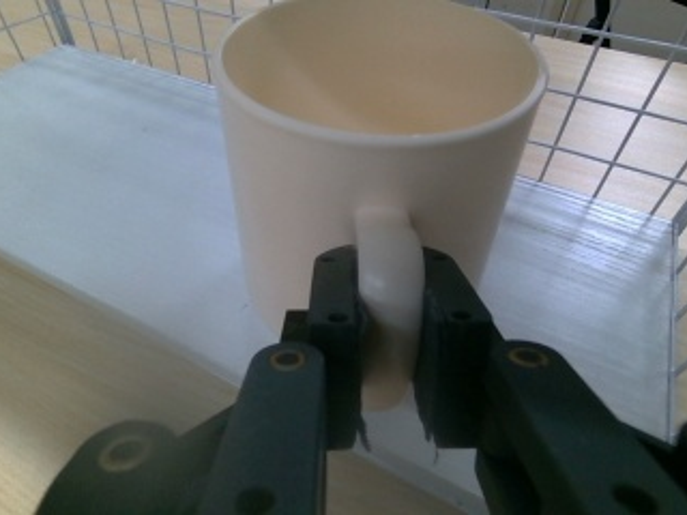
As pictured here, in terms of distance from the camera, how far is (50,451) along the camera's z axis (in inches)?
6.00

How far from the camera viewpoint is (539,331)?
6.66 inches

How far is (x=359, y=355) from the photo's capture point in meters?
0.075

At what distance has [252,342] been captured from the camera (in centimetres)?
16.3

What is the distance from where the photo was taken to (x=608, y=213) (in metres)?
0.215

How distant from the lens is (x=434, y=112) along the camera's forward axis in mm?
179

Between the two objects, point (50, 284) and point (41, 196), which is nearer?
point (50, 284)

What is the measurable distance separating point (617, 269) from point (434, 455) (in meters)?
0.114

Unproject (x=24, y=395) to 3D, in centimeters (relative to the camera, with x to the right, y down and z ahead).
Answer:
(-11.5, 5.0, 16.6)

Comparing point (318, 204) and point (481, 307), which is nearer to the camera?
point (481, 307)

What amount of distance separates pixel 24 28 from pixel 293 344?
0.458m

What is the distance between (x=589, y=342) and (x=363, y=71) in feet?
0.424

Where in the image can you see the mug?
[378, 140]

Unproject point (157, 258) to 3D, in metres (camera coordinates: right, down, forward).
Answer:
(-0.076, 0.000, 0.190)

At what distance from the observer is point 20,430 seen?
0.157 m

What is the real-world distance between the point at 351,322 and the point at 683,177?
27.7 centimetres

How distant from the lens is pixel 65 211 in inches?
8.26

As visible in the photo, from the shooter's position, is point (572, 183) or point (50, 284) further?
point (572, 183)
